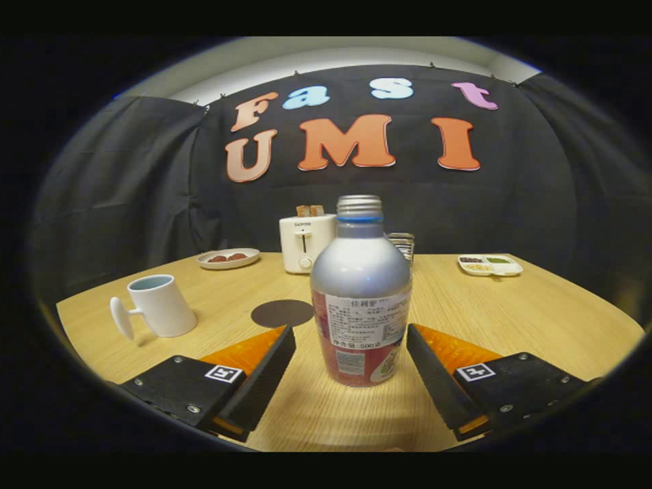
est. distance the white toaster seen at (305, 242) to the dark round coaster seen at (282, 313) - 24.5 cm.
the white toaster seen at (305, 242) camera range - 54.8 cm.
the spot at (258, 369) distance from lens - 8.9 cm.
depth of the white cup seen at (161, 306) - 23.8 cm.
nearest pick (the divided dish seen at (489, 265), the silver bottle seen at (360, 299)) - The silver bottle.
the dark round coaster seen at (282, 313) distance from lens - 34.4 cm.
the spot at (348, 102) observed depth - 78.5 cm.
